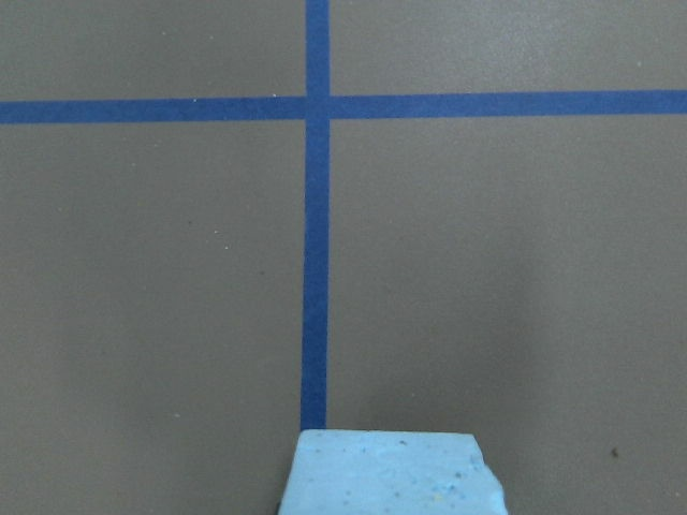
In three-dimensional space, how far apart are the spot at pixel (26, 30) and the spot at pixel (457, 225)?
Around 21 cm
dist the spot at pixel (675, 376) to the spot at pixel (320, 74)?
Around 18 cm
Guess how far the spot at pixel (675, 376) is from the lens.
Around 19 cm
